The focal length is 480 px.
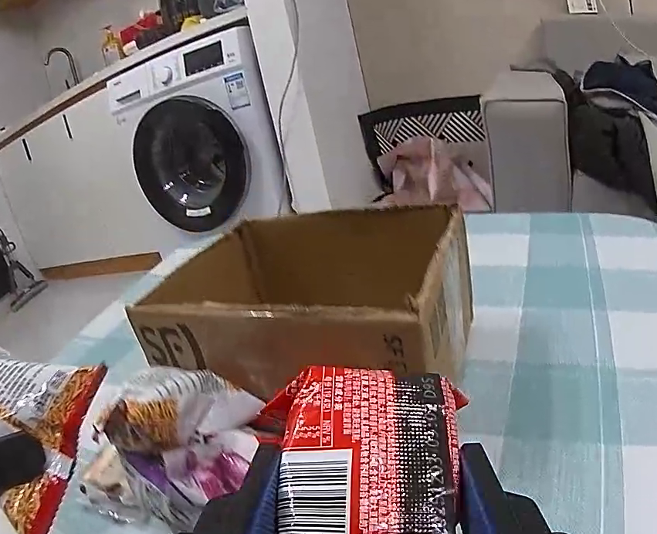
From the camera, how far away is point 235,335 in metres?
0.246

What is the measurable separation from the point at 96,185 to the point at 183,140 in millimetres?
596

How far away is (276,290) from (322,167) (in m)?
1.079

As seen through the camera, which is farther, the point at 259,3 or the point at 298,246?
the point at 259,3

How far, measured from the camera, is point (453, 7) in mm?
1511

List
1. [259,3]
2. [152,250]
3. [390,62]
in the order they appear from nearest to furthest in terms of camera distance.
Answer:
[259,3] < [390,62] < [152,250]

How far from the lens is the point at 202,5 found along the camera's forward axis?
1600 mm

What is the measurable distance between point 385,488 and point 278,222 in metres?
0.317

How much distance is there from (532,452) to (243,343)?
17.2 centimetres

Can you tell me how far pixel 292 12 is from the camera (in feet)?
4.142

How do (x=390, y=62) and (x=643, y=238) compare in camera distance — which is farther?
(x=390, y=62)

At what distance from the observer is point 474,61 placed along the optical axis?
1582 millimetres

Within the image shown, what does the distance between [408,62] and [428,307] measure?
1698 millimetres

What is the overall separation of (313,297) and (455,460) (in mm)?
321

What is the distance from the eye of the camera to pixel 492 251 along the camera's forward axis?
1.522 ft

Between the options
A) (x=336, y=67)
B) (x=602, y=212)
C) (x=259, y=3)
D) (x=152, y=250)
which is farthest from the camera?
(x=152, y=250)

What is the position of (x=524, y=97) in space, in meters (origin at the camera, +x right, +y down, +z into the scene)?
(0.409, -0.378, 0.916)

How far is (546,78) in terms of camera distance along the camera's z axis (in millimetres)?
1160

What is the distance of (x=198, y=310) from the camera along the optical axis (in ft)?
0.836

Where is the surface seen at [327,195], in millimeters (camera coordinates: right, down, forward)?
(-4, -227, 1486)

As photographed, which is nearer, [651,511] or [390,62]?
[651,511]

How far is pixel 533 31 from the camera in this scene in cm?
143.5

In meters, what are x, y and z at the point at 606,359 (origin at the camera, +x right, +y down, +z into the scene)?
(0.192, 0.059, 0.283)
